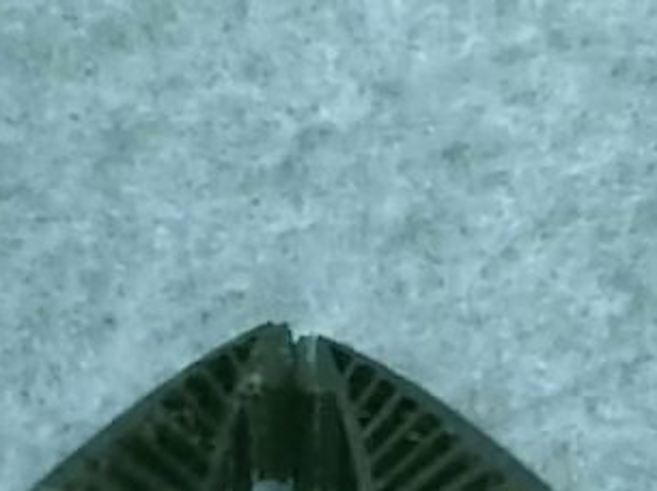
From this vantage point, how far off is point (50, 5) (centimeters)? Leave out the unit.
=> 13.3
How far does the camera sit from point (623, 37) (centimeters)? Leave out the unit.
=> 12.4
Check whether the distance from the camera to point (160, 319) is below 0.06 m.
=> no
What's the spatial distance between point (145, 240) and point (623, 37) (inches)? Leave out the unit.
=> 2.7
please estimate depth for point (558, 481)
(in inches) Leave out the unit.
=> 5.0
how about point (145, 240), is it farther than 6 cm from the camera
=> yes
